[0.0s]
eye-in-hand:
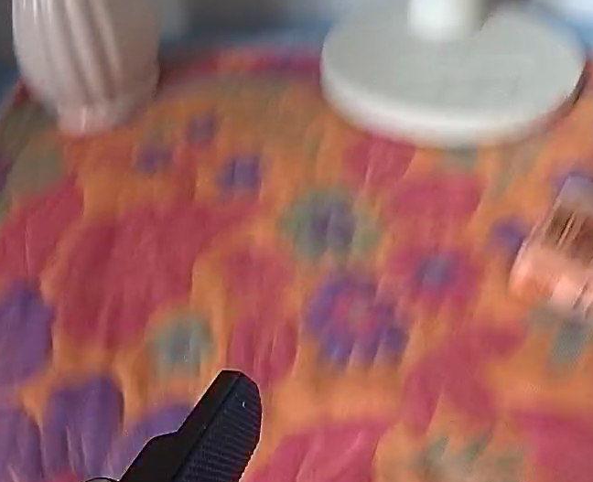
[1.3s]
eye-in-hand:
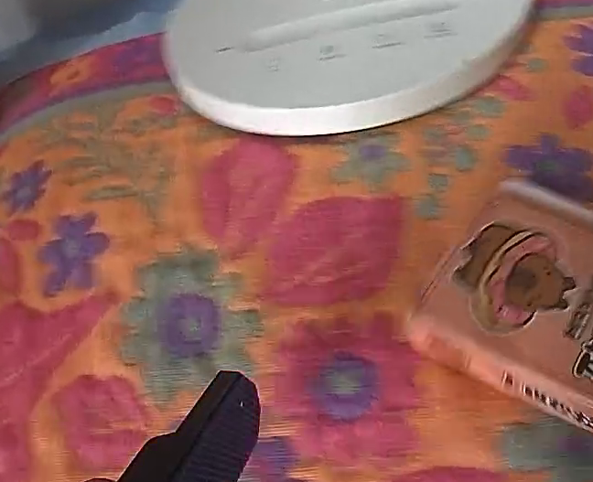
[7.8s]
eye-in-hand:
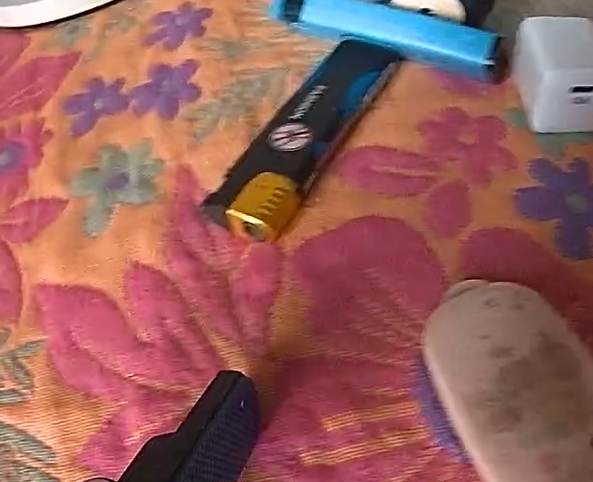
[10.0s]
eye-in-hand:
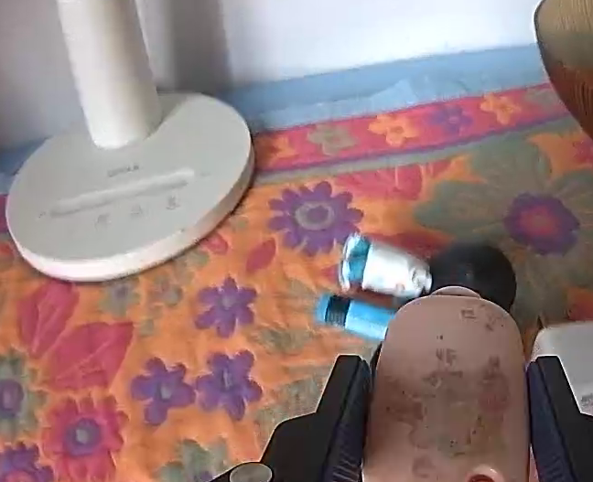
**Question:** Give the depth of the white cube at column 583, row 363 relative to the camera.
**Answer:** Roughly 173 mm.

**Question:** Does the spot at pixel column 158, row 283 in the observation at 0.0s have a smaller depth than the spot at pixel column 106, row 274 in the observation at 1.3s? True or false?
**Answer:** False.

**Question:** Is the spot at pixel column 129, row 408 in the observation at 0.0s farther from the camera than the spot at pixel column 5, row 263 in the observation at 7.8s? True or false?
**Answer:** True.

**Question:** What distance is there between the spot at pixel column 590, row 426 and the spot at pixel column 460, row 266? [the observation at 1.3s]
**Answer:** Roughly 47 mm.

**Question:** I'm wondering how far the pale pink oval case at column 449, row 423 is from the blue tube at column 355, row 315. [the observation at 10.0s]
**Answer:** Roughly 103 mm.

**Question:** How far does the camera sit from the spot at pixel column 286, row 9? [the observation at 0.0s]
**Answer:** Roughly 413 mm.

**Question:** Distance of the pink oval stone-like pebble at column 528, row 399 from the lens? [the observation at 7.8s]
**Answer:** Roughly 103 mm.

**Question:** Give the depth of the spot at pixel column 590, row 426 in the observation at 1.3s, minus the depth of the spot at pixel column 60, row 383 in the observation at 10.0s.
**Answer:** -128 mm.

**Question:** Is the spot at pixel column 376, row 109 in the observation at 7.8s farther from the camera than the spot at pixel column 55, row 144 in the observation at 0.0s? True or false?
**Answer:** False.

